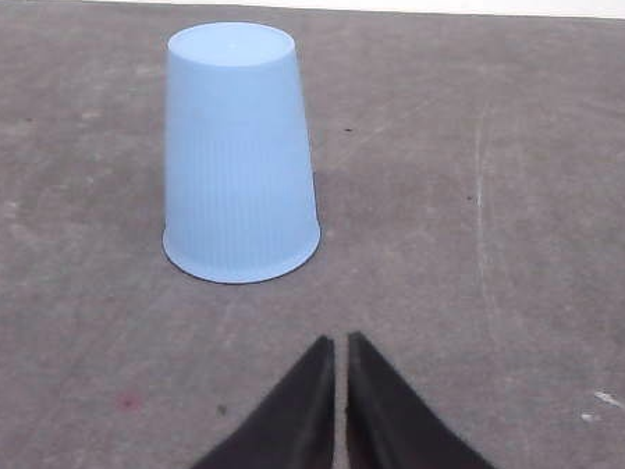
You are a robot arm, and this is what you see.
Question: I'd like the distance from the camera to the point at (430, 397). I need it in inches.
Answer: 10.2 inches

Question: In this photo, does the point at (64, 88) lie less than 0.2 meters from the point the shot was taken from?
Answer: no

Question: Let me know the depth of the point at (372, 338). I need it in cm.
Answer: 28.4 centimeters

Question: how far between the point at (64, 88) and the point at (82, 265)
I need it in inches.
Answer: 9.0 inches

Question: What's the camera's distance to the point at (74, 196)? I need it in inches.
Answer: 14.7 inches

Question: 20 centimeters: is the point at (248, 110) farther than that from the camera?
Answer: yes

